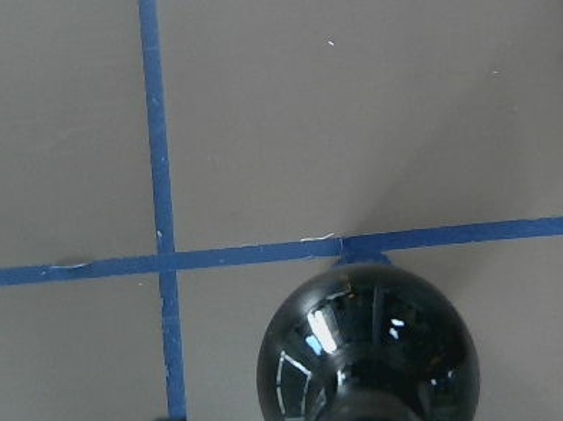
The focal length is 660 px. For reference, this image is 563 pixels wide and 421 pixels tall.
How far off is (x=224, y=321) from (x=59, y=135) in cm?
14.2

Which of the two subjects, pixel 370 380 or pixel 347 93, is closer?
pixel 370 380

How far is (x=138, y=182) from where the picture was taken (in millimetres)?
384

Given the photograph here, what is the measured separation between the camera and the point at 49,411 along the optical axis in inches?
15.38

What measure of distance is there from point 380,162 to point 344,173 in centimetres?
2.1

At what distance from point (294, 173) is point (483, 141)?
0.106m

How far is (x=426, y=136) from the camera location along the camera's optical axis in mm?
360

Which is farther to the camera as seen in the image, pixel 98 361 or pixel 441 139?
pixel 98 361

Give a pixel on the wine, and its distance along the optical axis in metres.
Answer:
(370, 378), 0.178 metres

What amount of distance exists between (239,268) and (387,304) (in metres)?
0.181

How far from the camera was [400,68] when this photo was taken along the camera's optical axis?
362mm

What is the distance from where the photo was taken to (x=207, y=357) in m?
0.378

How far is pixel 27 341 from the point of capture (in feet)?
1.287

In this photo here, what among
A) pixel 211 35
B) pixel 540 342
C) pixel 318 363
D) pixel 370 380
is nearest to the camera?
pixel 370 380

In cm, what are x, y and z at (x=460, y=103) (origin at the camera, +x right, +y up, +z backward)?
(9.9, 5.9, -35.7)

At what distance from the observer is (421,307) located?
0.204m

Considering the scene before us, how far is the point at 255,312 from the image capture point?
0.374 m

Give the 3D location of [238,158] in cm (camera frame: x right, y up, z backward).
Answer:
(-2.4, 3.0, -37.5)
